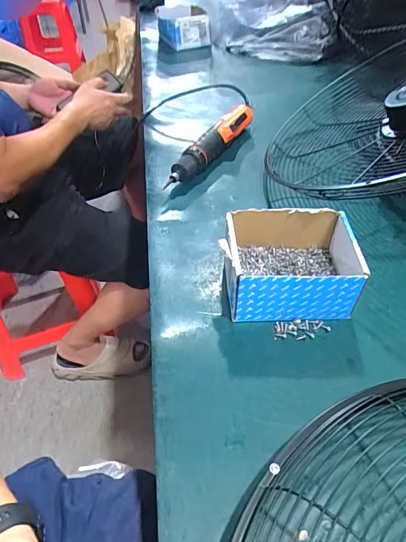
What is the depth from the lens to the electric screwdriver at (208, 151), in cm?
65.3
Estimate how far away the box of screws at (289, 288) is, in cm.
44.4
